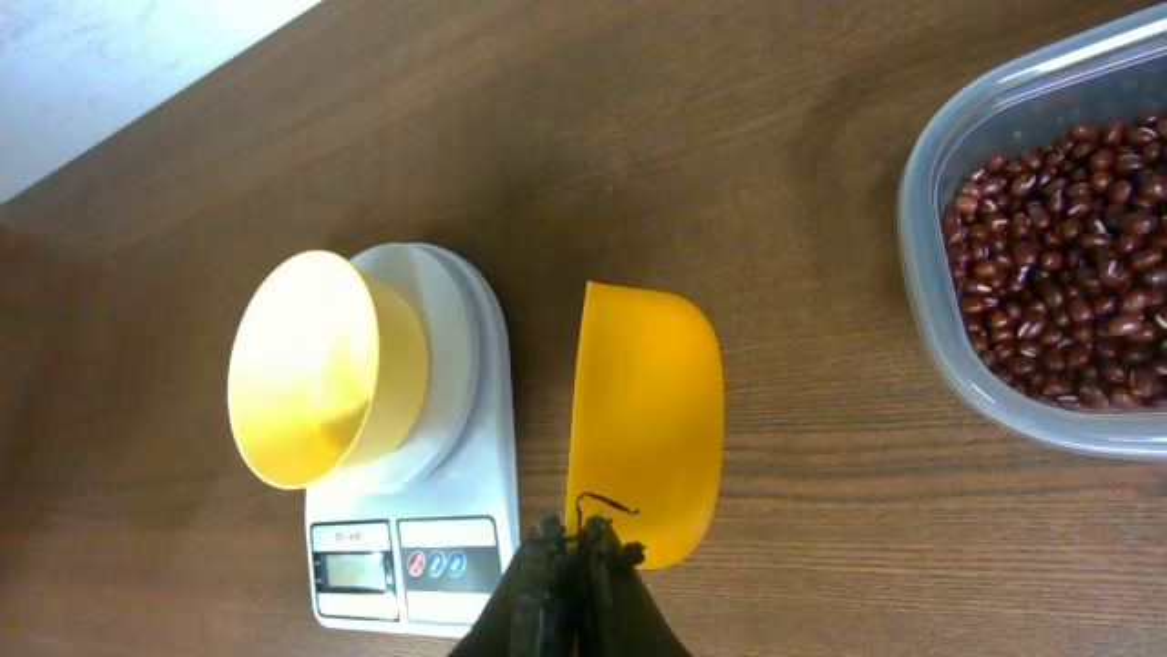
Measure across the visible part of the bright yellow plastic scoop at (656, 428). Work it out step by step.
Real size ≈ 2.9 cm
Endpoints: (573, 422), (722, 434)
Apparent size = √((722 − 573)² + (434 − 422)²) = 149 px
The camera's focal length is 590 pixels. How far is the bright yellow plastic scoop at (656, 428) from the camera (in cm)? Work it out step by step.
Distance = focal length × real size / apparent size = 590 × 2.9 / 149 = 11.5 cm
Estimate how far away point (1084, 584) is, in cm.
20.2
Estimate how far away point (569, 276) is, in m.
0.327
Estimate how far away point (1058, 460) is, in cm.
21.1
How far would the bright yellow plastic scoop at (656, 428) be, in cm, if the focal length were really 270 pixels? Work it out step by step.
Distance = focal length × real size / apparent size = 270 × 2.9 / 149 = 5.3 cm
